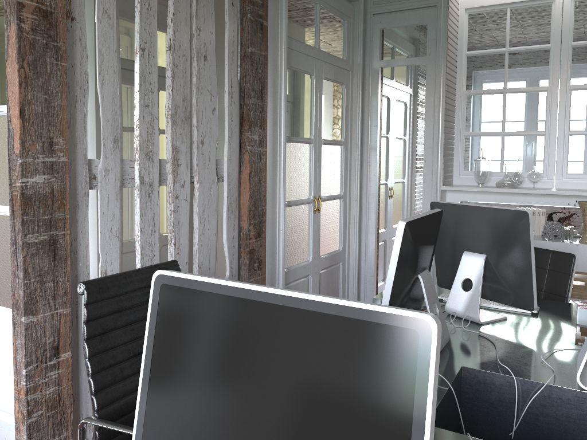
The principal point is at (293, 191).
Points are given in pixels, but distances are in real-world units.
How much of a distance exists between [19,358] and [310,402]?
140 centimetres

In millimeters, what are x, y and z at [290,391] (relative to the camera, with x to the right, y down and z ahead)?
(-4, 279, 711)

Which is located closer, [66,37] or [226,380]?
[226,380]

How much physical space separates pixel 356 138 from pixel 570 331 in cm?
229

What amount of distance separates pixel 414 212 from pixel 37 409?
4.34 m

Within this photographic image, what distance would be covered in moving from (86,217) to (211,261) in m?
0.80

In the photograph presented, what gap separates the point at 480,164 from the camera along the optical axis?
12.4 feet

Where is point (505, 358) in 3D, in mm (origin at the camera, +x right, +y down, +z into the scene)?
(726, 570, 1735)

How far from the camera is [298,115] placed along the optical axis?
131 inches

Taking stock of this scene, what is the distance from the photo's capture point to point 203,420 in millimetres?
777

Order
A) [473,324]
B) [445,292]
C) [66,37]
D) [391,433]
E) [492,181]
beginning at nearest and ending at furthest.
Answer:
[391,433], [66,37], [473,324], [445,292], [492,181]

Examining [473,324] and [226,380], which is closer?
[226,380]

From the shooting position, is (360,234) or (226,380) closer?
(226,380)

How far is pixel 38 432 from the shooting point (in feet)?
5.70

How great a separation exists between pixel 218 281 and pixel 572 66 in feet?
12.2

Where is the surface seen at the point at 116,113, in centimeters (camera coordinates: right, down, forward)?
(-70, -31, 202)

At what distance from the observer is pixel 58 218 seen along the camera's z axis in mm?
1766

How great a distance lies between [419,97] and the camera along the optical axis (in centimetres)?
540

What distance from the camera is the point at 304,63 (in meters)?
3.32

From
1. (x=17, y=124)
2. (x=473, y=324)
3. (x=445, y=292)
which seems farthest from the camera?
(x=445, y=292)

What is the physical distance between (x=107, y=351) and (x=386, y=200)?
141 inches

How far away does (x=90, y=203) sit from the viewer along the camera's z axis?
3688mm

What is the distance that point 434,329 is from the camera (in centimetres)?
63
